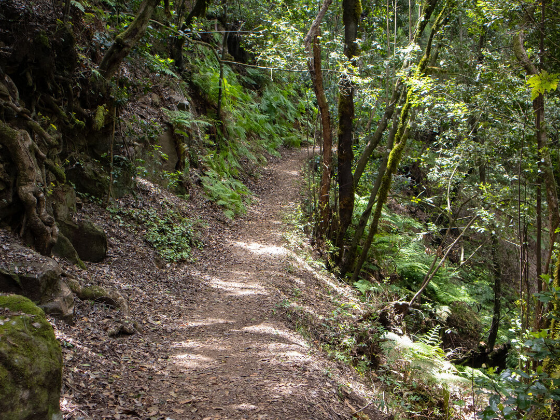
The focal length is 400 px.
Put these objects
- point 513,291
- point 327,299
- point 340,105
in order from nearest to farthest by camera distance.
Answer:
point 327,299 → point 340,105 → point 513,291

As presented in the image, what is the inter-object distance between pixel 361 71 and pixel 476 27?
453 centimetres

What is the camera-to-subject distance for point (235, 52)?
70.7ft

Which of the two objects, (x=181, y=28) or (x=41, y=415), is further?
(x=181, y=28)

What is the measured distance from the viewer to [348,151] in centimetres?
1128

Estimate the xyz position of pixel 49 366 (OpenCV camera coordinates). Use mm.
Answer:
(-2054, 1391, 3362)

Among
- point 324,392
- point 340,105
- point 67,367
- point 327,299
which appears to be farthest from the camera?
point 340,105

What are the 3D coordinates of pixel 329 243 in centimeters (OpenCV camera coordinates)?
(138, 97, 1147)

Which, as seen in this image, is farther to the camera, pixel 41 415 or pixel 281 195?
pixel 281 195

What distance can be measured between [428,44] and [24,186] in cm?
933

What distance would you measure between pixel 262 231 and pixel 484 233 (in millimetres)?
6387

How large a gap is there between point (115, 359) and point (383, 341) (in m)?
5.13

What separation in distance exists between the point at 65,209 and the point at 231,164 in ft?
30.7

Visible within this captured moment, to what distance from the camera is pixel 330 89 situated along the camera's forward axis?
16572 mm

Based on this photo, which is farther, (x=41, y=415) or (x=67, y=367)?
(x=67, y=367)

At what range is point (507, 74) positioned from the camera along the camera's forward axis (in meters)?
8.85

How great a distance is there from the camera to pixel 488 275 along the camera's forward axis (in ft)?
44.0

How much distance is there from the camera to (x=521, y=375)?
3.51 metres

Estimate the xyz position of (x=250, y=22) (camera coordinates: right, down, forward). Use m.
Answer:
(-1.42, -8.90, 18.75)

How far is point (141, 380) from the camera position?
4.53 meters

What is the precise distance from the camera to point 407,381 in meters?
6.85

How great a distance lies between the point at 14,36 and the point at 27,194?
2894 mm

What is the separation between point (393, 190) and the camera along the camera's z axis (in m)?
15.6
